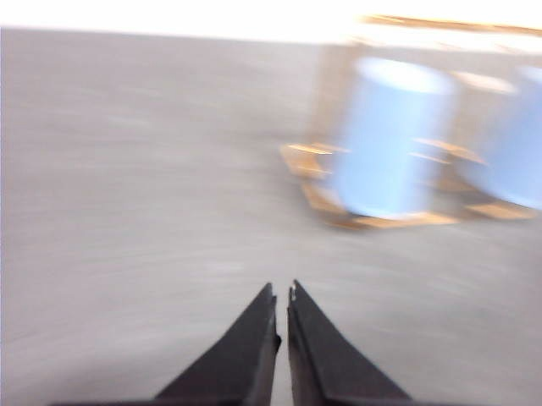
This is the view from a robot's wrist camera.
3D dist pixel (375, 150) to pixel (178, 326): 20.0 cm
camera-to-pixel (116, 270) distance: 30.1 cm
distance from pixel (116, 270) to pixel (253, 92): 33.6 cm
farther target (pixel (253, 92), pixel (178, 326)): pixel (253, 92)
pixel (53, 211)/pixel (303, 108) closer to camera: pixel (53, 211)
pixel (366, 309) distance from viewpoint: 30.7 cm
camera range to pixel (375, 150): 30.8 cm
